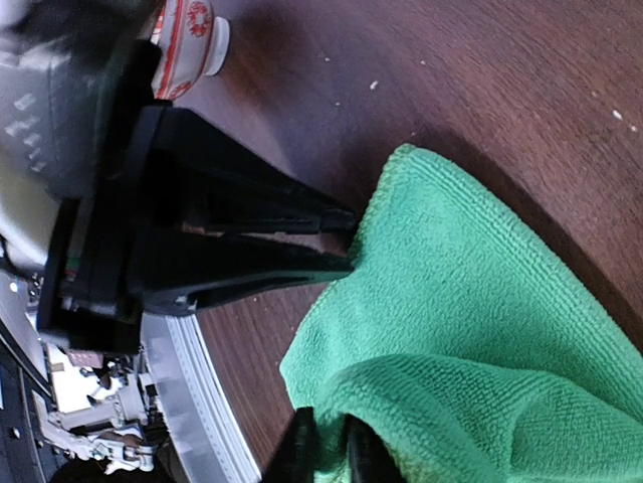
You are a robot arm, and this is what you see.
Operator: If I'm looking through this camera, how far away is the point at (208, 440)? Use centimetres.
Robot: 36.5 cm
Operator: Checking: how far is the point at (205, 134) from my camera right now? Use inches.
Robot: 4.2 in
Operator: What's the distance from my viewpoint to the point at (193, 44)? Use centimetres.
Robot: 18.9 cm
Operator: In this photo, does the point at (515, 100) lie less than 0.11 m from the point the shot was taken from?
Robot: yes
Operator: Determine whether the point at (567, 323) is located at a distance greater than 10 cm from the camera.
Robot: no
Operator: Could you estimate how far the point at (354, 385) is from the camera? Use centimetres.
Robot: 7.0 cm
